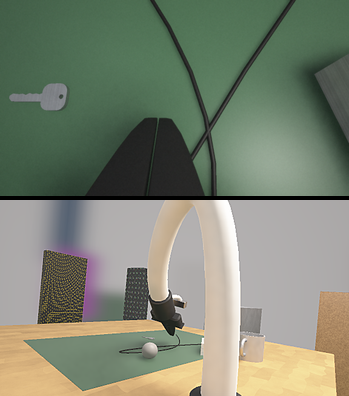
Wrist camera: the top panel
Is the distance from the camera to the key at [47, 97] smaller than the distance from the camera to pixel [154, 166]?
nope
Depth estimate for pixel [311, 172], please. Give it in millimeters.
118 millimeters
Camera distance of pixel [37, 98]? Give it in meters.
0.156 meters
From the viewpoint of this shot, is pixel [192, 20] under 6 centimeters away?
nope
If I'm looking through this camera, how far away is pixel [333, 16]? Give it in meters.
0.138 meters
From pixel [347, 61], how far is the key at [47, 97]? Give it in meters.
0.208 meters
